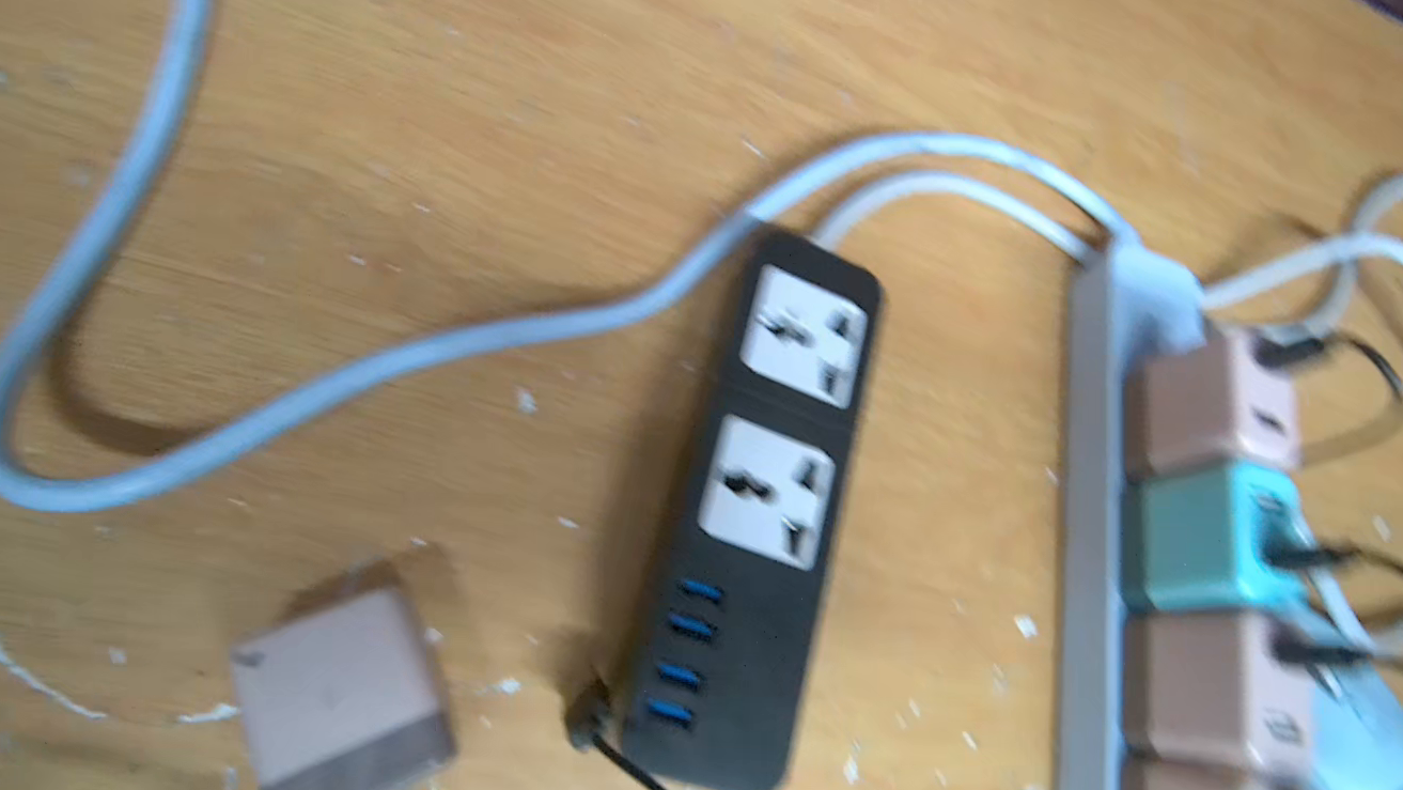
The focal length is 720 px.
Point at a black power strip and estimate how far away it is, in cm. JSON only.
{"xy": [748, 530], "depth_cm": 20.5}
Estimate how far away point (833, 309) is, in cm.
22.9
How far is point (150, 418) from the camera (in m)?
0.192
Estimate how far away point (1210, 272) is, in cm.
33.4
